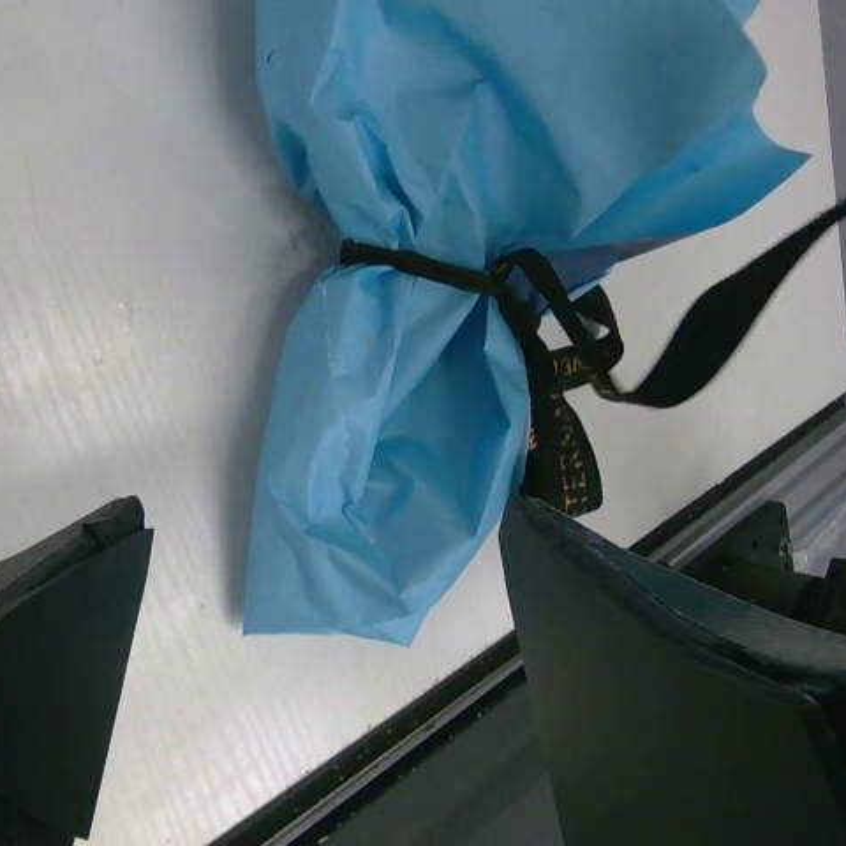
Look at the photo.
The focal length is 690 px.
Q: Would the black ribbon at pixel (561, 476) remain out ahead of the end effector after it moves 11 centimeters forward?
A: no
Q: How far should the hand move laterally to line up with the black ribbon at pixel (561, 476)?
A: The lateral move that lines the hand up with the black ribbon at pixel (561, 476) is 9.5 centimeters right.
